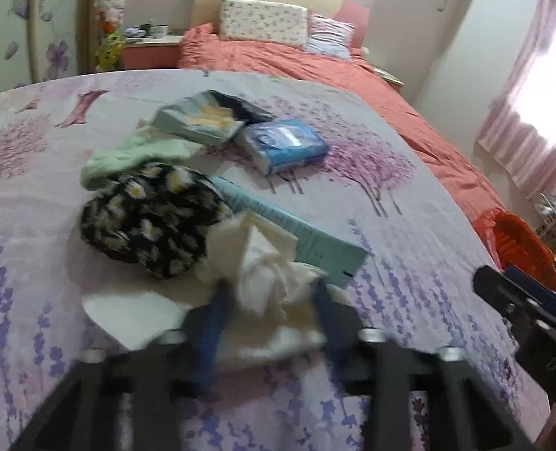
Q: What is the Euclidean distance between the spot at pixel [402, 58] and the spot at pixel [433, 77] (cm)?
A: Roughly 49 centimeters.
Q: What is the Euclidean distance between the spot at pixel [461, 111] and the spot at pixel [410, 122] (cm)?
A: Roughly 164 centimeters.
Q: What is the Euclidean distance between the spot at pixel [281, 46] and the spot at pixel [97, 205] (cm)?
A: Roughly 197 centimeters.
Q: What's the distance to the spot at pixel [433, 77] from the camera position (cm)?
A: Roughly 237 centimeters.
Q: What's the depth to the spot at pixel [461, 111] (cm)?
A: Roughly 215 centimeters.
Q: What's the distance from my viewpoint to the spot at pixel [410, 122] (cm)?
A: Roughly 123 centimeters.
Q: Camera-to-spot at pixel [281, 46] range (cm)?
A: Roughly 162 centimeters.
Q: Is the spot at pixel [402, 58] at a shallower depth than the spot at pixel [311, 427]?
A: No.
